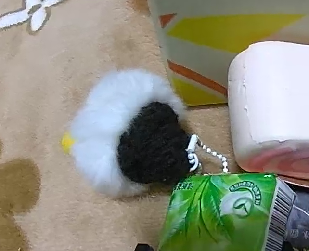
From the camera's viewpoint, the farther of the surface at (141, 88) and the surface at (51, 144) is the surface at (51, 144).
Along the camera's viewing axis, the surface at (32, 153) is 0.19 meters out.
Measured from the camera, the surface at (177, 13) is 0.12 meters away.
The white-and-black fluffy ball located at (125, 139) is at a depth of 0.13 meters.
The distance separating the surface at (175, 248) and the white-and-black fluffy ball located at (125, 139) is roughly 0.05 meters.
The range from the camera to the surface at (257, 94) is 0.12 meters.
